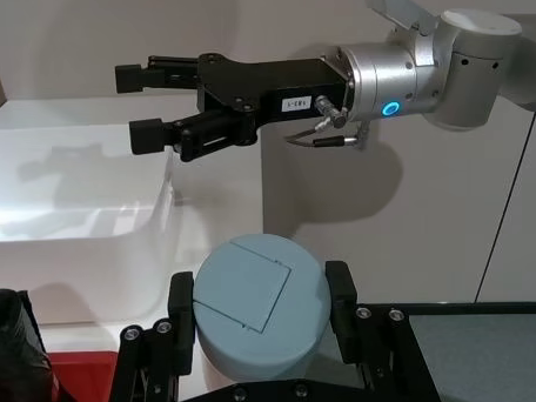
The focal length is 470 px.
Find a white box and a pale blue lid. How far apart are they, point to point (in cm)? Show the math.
White box: at (53, 213), depth ≈ 57.6 cm
Pale blue lid: at (261, 301), depth ≈ 16.7 cm
Gap in the image plane ≈ 24.5 cm
Depth gap = 57.6 - 16.7 = 40.9 cm
Distance = √(gap in the image plane² + depth gap²) = √(24.5² + 40.9²) = 47.7 cm
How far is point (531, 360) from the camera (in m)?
1.081
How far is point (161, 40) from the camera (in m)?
0.804
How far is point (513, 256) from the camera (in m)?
1.069
